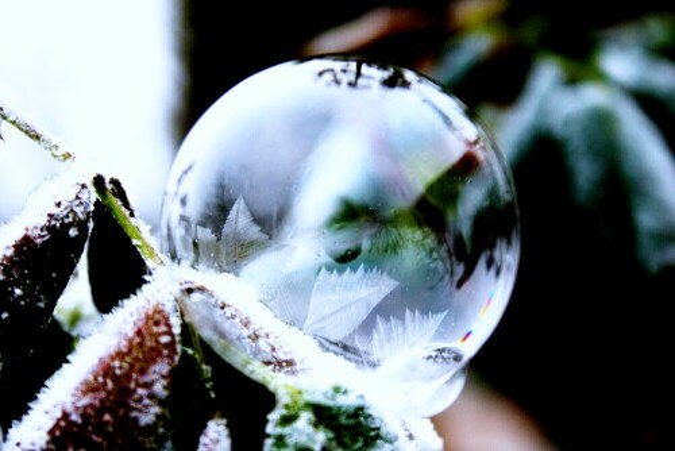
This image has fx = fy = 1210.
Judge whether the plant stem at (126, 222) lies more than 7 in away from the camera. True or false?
False
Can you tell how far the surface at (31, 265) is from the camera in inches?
The depth is 4.5 in.
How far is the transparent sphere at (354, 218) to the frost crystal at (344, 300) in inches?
Close to 0.8 in.
